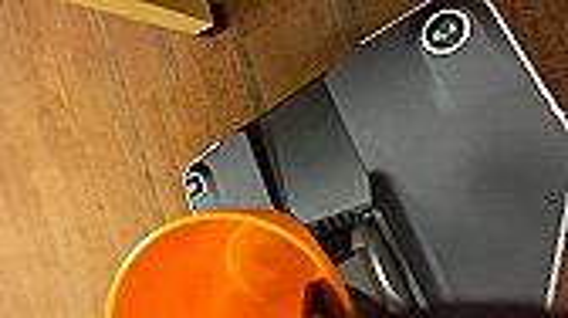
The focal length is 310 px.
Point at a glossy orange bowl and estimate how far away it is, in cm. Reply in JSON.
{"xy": [228, 268], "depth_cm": 16.7}
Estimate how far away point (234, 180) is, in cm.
62.1
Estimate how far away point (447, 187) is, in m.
0.40
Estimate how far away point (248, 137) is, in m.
0.60
